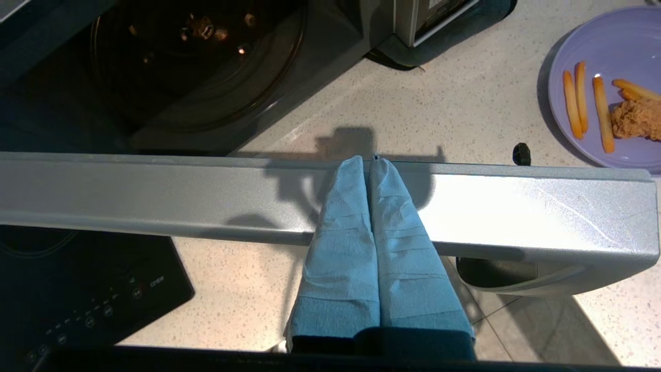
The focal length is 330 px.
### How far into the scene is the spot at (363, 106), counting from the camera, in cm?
Approximately 43.0 cm

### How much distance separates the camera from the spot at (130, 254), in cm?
Approximately 45.1 cm

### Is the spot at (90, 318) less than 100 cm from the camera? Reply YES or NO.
YES

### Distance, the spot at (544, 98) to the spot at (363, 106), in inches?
Approximately 8.5 in

